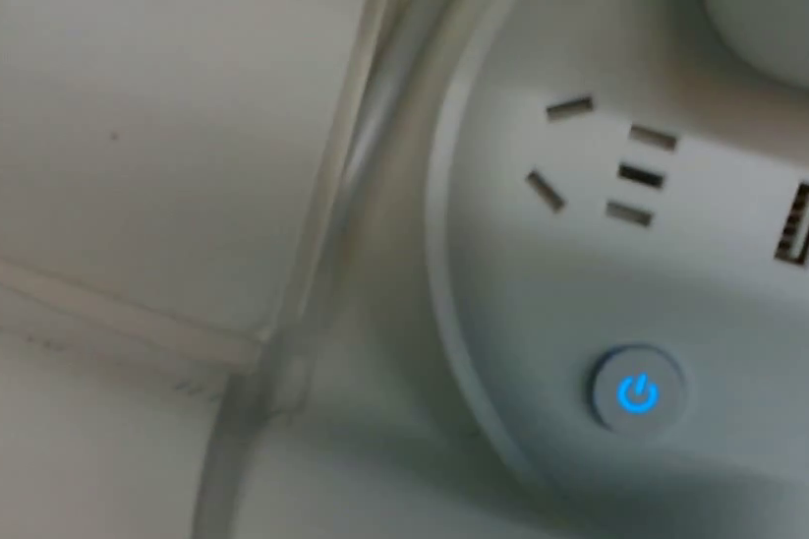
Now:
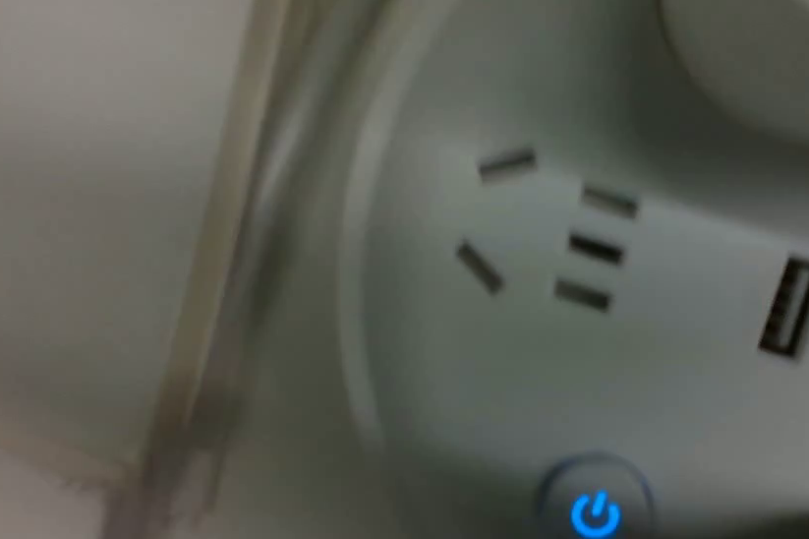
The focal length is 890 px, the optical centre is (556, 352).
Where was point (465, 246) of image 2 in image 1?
[533, 173]
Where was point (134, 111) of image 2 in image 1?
[272, 60]
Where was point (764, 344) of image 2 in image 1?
[778, 255]
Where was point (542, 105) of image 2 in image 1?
[599, 57]
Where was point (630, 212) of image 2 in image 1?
[670, 146]
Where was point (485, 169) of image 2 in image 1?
[551, 110]
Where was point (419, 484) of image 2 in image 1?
[492, 373]
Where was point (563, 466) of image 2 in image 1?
[611, 353]
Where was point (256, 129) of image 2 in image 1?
[365, 76]
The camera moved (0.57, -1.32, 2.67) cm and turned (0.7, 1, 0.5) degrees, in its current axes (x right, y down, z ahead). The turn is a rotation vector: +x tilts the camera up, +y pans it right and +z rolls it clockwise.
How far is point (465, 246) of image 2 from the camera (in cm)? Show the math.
Same point in image 1: (533, 173)
Lens distortion: small
Without the rotation = (533, 173) rotated by (-0.7, -1, -0.5) degrees = (516, 184)
Shift in y = 184 - 246 = -62 px
Pixels from centre = 184 - 352 = -168 px
Depth = (focal length * move down - pixels from centre * move ahead) / shift = (890 * (-1.32) - (-168) * 2.67) / (-62) = (-1174.8 - (-448.56)) / (-62) = -726.24 / (-62) = 11.7 cm
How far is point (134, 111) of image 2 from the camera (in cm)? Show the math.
Same point in image 1: (272, 60)
Lens distortion: small
Without the rotation = (272, 60) rotated by (-0.7, -1, -0.5) degrees = (253, 73)
Shift in x = 253 - 134 = 119 px
Pixels from centre = 253 - 556 = -303 px
Depth = (focal length * move right - pixels from centre * move ahead) / shift = (890 * 0.57 - (-303) * 2.67) / 119 = (507.3 - (-809.01)) / 119 = 1316.31 / 119 = 11.1 cm
